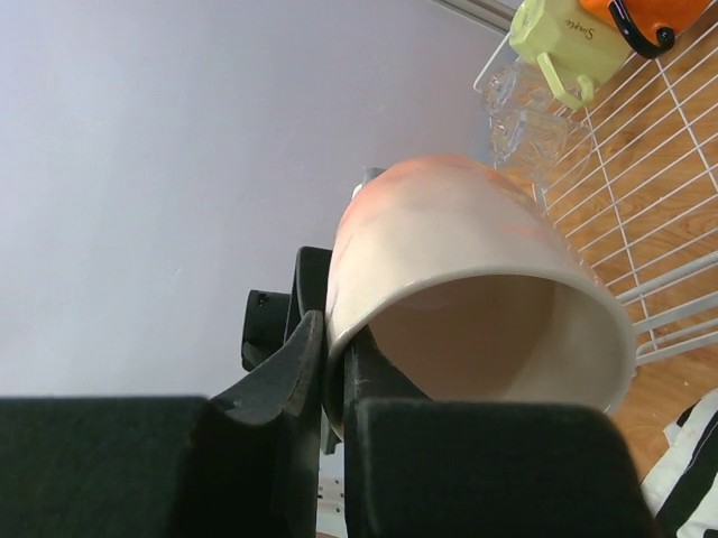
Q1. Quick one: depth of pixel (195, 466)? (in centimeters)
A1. About 3.3 centimeters

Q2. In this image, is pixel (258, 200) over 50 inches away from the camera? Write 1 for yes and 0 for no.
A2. 0

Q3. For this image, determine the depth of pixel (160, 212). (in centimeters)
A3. About 73.2 centimeters

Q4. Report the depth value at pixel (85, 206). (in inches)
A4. About 27.9 inches

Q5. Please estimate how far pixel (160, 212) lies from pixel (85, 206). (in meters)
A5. About 0.116 meters

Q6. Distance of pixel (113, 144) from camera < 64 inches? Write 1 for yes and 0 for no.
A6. 1

